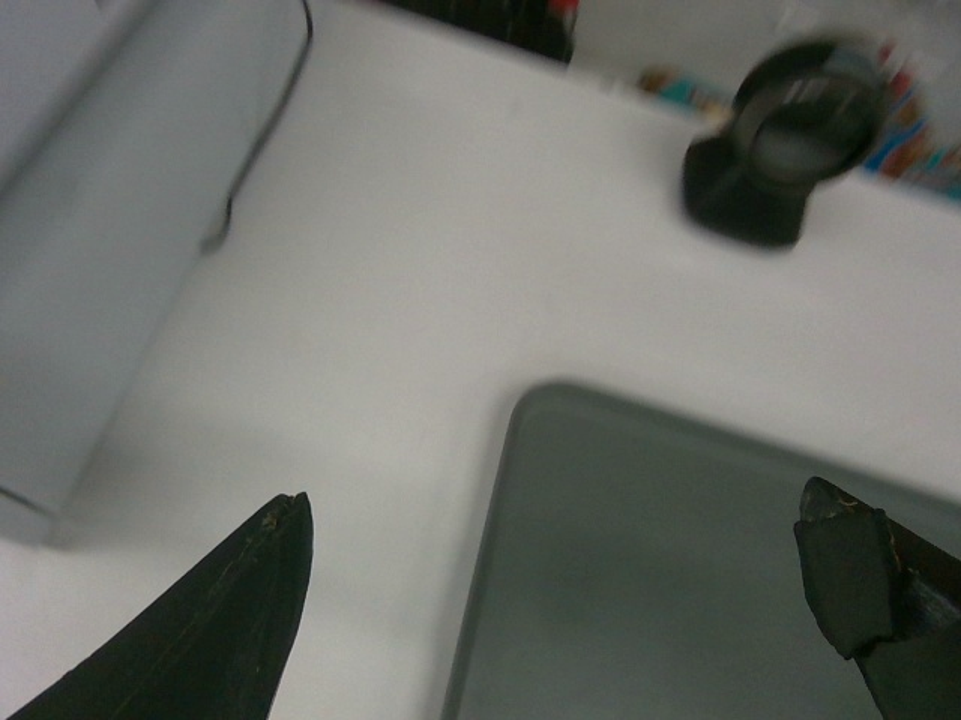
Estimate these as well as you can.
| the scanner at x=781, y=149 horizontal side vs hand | Right |
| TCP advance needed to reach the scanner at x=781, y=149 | 324 millimeters |
